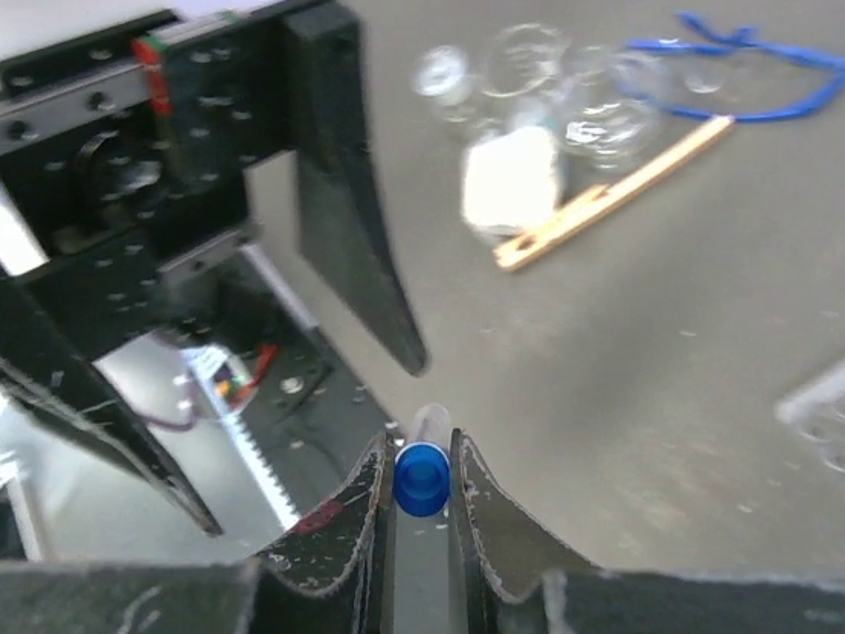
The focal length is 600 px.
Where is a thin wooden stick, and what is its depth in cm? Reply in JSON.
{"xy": [600, 200], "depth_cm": 42.2}
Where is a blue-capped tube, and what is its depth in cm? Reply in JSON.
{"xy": [420, 462], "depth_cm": 12.6}
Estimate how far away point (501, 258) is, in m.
0.45
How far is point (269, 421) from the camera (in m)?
0.53
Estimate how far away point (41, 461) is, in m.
0.69
